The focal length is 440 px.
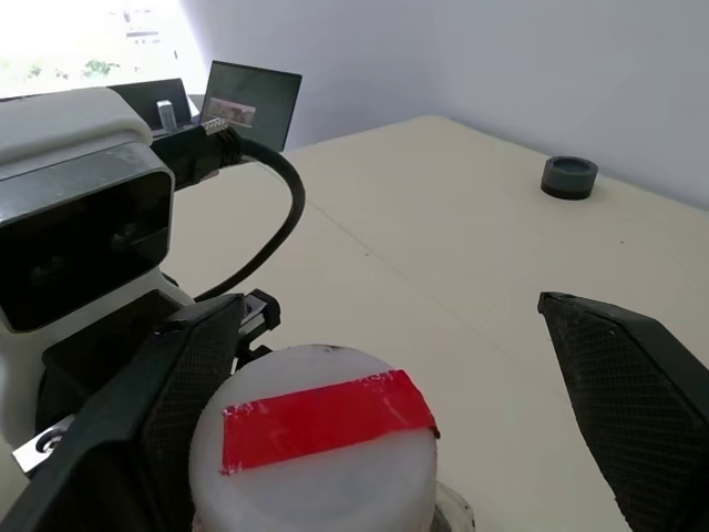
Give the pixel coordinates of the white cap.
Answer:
(316, 444)

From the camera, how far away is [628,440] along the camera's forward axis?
70 millimetres

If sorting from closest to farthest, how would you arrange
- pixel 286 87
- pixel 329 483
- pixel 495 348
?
pixel 329 483, pixel 495 348, pixel 286 87

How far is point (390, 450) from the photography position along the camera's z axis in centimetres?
7.0

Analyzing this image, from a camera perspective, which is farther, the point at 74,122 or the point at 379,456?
the point at 74,122

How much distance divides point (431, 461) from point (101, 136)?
0.102 meters

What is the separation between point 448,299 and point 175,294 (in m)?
0.301

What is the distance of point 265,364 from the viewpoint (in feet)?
0.270

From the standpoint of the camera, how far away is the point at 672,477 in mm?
62

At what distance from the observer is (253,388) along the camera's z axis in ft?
0.254

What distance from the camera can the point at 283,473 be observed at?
6.5cm

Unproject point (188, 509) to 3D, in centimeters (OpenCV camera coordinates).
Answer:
(-2.5, 3.8, 6.8)

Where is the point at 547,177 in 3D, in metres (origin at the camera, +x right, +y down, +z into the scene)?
(0.262, -0.118, 0.569)

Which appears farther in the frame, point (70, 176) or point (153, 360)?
point (70, 176)

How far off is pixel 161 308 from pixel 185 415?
0.252 ft

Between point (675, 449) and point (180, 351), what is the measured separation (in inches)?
3.00

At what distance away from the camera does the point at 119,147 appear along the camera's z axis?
104 millimetres

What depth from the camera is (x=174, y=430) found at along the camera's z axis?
68 mm
